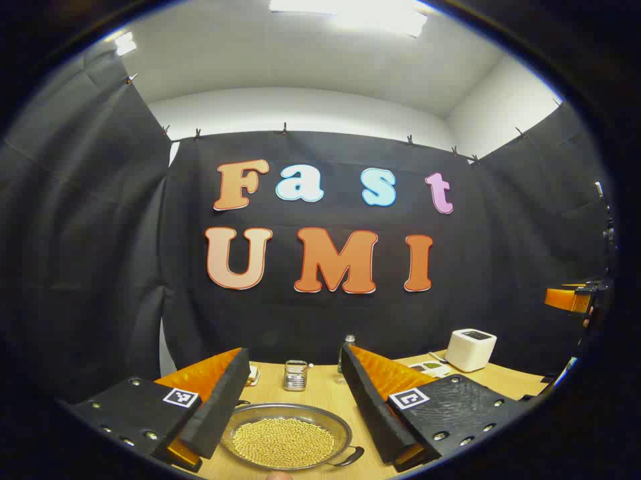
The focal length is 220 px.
Depth estimate for the wooden table seen at [328, 393], please.
53.1 centimetres.

Which one's further back, pixel [388, 107] or the flat white tray seen at [431, 367]?
Pixel [388, 107].

farther from camera: pixel [365, 327] or pixel [223, 125]?
Pixel [223, 125].

